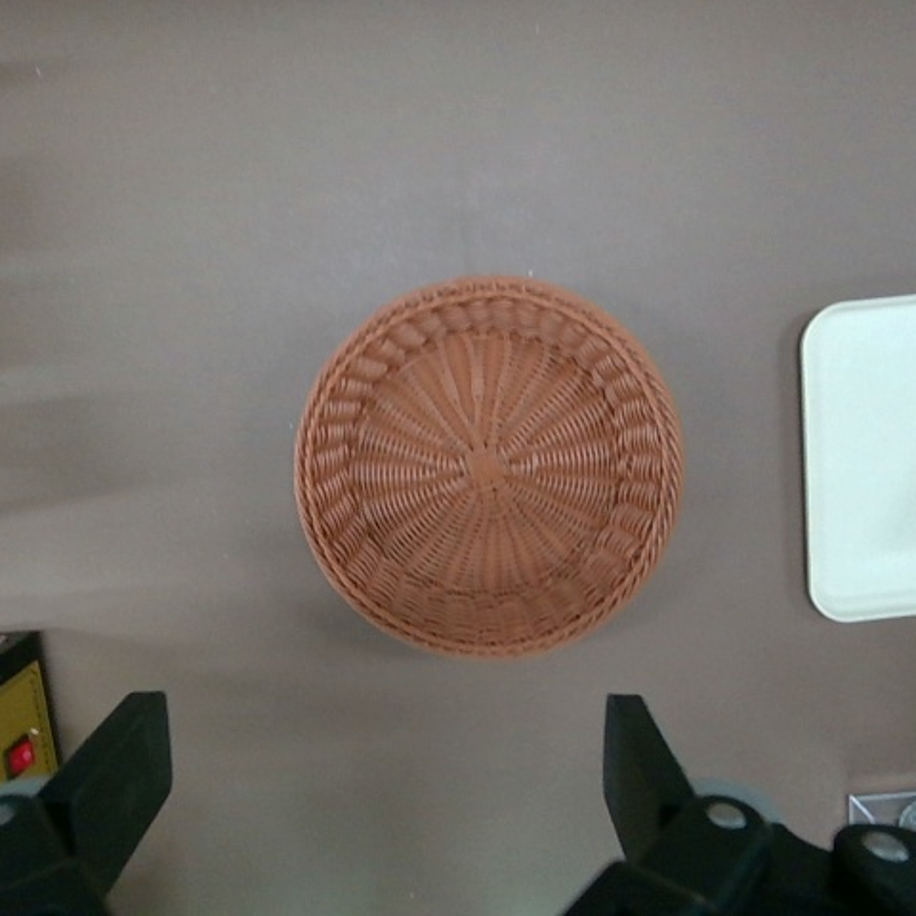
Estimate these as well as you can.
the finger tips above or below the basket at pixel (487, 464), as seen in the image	Below.
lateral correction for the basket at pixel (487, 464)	4.6 centimetres to the right.
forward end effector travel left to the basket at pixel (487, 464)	43.7 centimetres.
